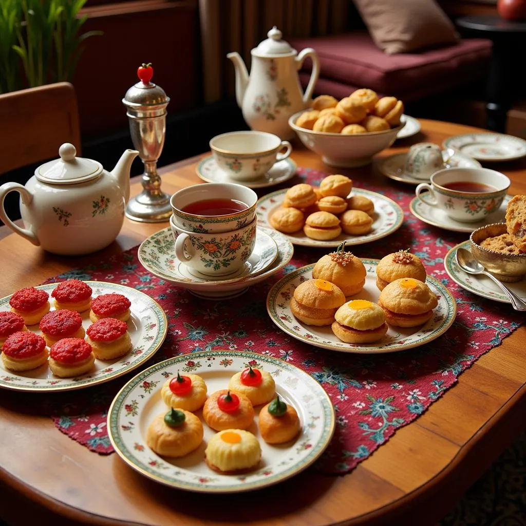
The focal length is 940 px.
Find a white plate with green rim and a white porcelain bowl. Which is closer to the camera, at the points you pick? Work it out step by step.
White plate with green rim: at (217, 378), depth ≈ 109.8 cm
White porcelain bowl: at (344, 145), depth ≈ 157.1 cm
Comparison: 109.8 < 157.1
Answer: white plate with green rim
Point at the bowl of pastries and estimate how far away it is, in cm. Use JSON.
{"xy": [349, 127], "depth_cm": 157.1}
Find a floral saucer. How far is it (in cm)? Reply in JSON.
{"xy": [369, 294], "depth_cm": 123.5}
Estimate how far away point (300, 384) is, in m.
1.078
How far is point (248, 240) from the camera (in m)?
1.238
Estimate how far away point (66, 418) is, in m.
1.065
